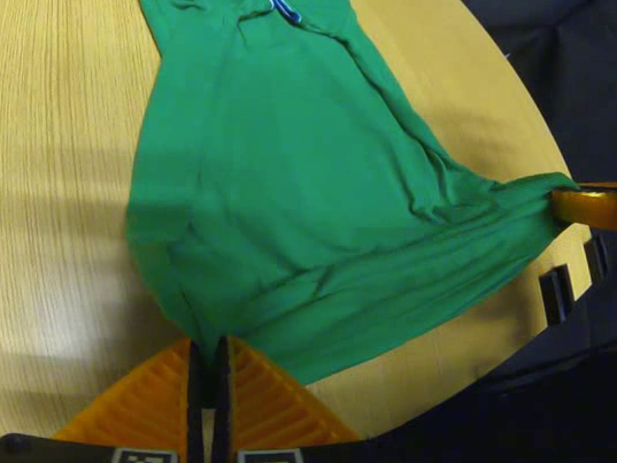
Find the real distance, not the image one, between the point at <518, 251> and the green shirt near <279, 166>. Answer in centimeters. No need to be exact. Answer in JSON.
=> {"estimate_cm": 26}
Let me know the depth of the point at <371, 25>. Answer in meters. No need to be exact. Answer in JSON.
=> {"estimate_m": 0.35}
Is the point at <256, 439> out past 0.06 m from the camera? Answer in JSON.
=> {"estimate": true}
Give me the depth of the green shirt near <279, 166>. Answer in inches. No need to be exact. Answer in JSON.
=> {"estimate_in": 10}
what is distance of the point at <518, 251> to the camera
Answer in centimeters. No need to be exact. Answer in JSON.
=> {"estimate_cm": 32}
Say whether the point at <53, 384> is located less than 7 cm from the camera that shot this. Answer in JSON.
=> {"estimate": false}
